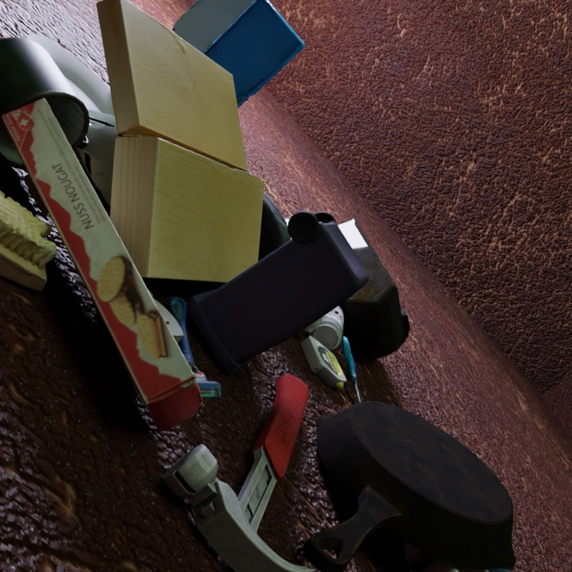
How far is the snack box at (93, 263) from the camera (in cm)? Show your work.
Endpoints: (23, 105), (185, 420)
Actual size: about 26.9 cm
Size in pixels = sqrt((185 - 23)^2 + (420 - 105)^2) = 354 px
Focal length: about 730 px
Distance from the camera = focal length * actual size / size in pixels = 730 * 26.9 / 354 = 55.5 cm
